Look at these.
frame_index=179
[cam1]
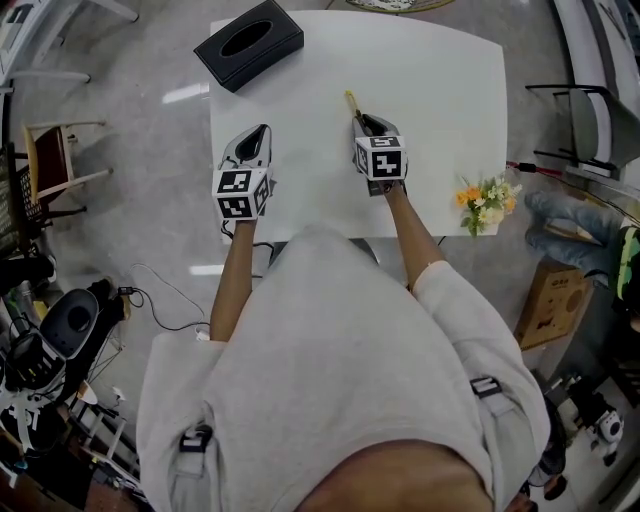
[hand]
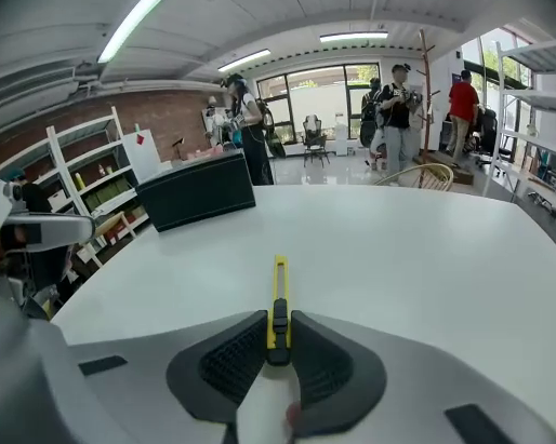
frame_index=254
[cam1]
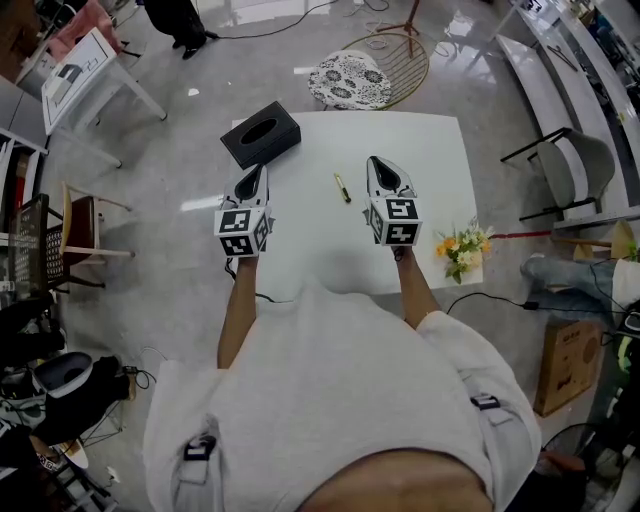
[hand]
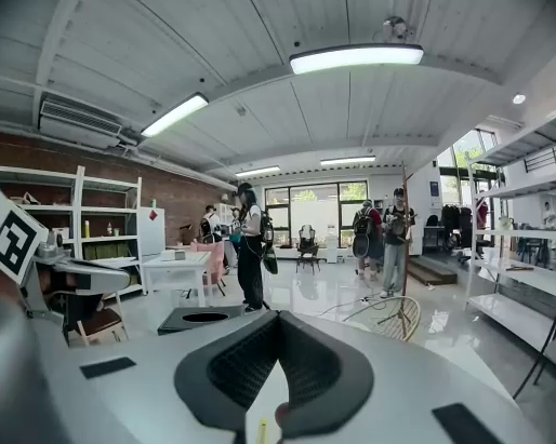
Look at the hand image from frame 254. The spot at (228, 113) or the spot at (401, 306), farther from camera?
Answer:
The spot at (228, 113).
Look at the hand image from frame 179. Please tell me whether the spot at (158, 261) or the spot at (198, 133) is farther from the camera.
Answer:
The spot at (198, 133).
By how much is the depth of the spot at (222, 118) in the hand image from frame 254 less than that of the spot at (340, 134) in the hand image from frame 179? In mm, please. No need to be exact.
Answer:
1608 millimeters.
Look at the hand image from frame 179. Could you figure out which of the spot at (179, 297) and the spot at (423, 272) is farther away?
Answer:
The spot at (179, 297).
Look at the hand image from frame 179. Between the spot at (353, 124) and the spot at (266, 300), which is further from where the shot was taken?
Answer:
The spot at (353, 124).
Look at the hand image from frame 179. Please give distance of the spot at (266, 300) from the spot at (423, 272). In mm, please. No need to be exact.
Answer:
Around 151 millimeters.
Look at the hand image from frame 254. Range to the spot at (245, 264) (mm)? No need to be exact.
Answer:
Around 1839 millimeters.
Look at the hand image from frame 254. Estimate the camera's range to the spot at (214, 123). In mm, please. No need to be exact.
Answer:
Around 2564 millimeters.
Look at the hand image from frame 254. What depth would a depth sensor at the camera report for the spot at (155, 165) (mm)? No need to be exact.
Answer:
Around 3068 millimeters.
